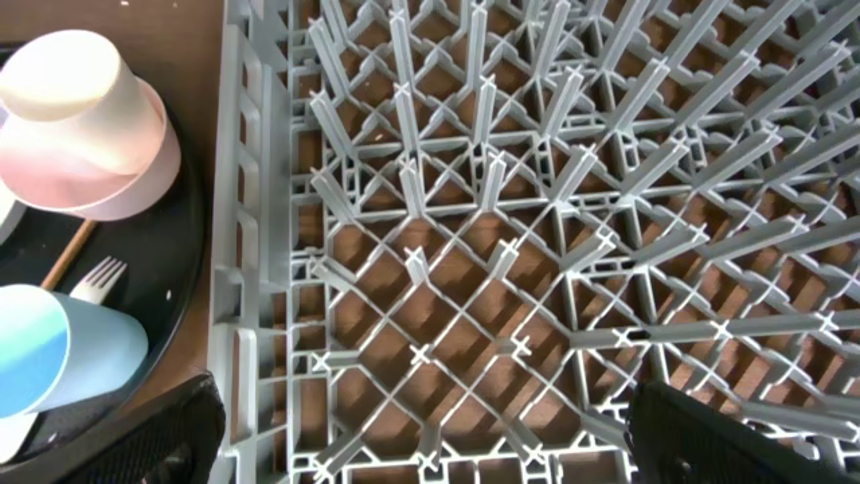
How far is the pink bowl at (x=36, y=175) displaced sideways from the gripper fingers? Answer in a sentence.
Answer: That's 29.6 centimetres left.
